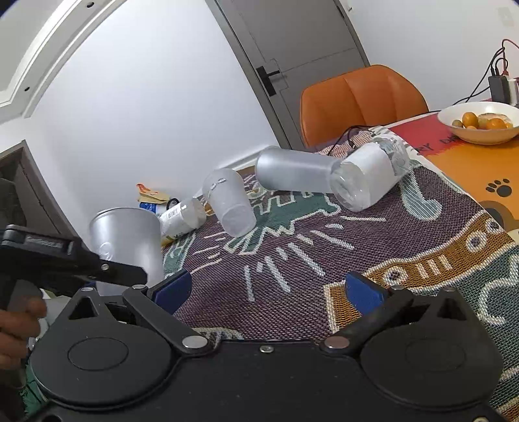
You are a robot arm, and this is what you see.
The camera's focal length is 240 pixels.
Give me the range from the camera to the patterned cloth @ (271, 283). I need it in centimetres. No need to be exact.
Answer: 25
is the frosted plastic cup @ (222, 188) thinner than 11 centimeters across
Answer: yes
